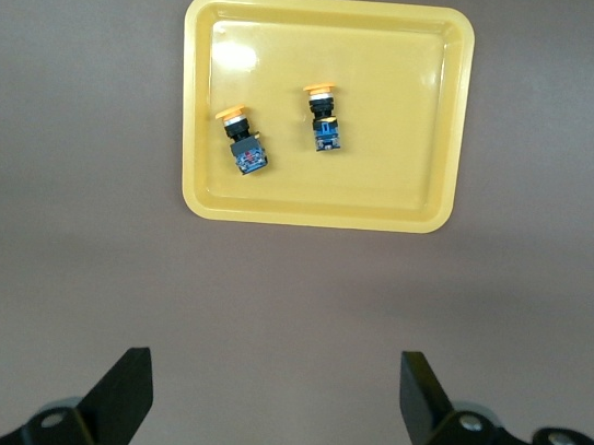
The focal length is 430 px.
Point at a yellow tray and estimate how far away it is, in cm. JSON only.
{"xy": [396, 59], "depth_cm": 51.3}
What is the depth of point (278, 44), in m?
0.510
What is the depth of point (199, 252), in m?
0.562
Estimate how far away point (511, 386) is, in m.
0.594
